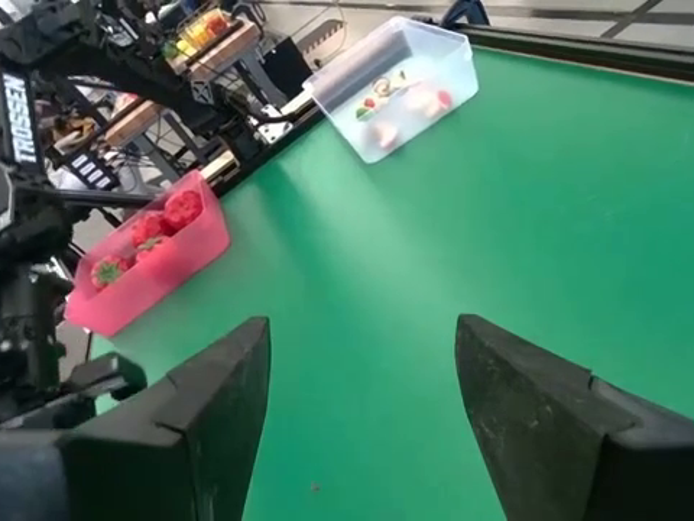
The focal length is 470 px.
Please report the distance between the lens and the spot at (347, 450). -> 0.356 metres.
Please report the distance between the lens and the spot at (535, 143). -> 0.485 metres.
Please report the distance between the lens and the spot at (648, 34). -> 2.105 metres.
